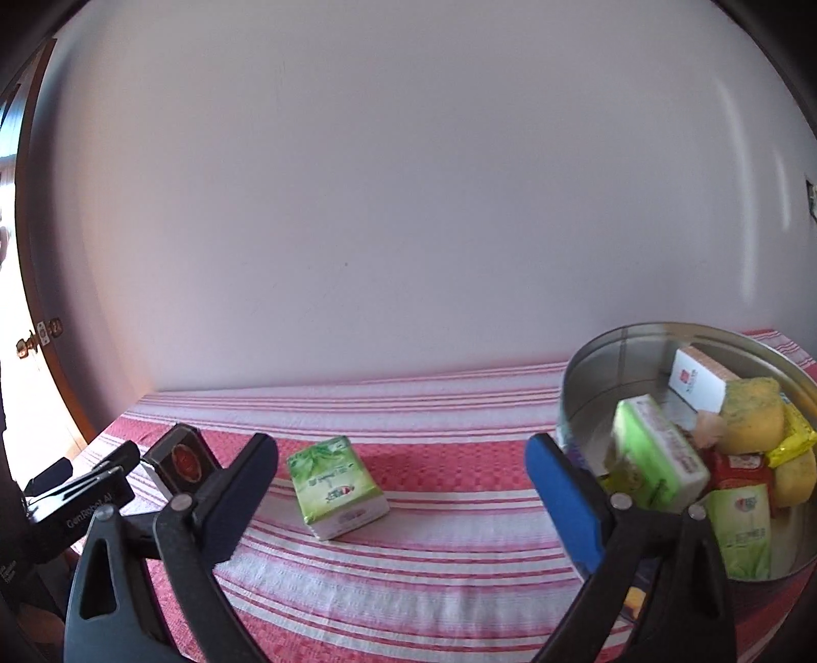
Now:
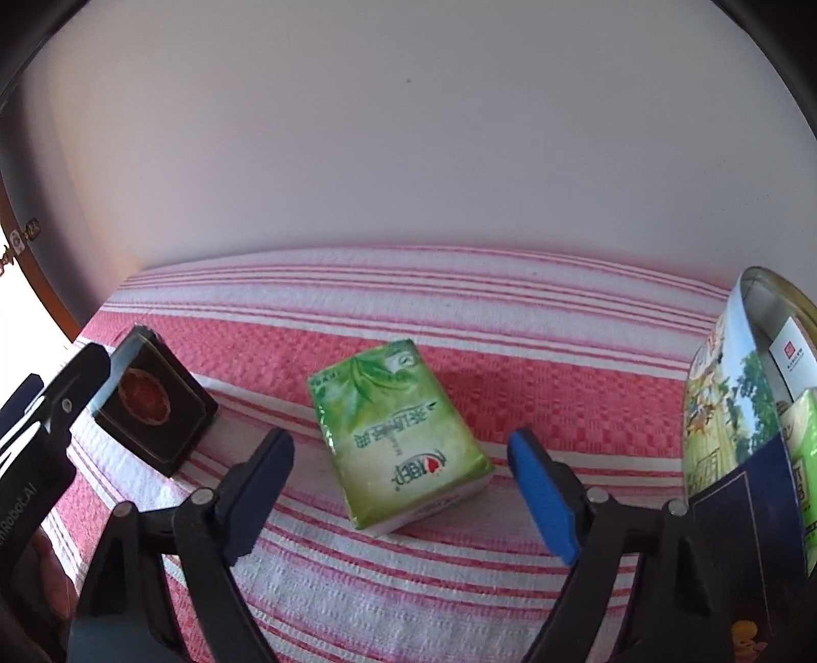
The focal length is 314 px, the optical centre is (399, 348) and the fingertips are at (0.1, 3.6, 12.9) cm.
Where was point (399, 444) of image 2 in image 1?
[331, 483]
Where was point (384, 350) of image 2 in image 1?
[329, 441]
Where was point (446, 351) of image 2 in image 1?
[373, 445]
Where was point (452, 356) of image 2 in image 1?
[376, 447]
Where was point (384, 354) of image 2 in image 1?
[329, 443]
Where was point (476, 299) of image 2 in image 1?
[398, 412]
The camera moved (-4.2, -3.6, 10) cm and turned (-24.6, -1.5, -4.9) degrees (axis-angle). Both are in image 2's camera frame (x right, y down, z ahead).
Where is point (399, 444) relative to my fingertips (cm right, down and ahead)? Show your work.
Match in image 1: (331, 483)
Lens distortion: too large to triangulate
Depth ≈ 10.6 cm
Right of the camera ≈ 0.0 cm
Down from the camera ≈ 3.4 cm
Offset = (right, down, depth) − fingertips = (0.0, 3.4, 10.6) − (0.1, 3.6, 12.9) = (-0.1, -0.2, -2.3) cm
Would closing now pinch that exact spot? yes
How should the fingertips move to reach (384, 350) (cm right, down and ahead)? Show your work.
Match in image 1: (329, 441)
Lens distortion: too large to triangulate
Depth ≈ 13.7 cm
Right of the camera = (x − centre x) × depth ÷ focal length = (384 − 399) × 13.7 ÷ 314 = -0.7 cm
Down from the camera = (y − centre y) × depth ÷ focal length = (350 − 348) × 13.7 ÷ 314 = 0.1 cm
Offset = (right, down, depth) − fingertips = (-0.7, 0.1, 13.7) − (0.1, 3.6, 12.9) = (-0.8, -3.5, 0.8) cm
Would closing now pinch that exact spot? no
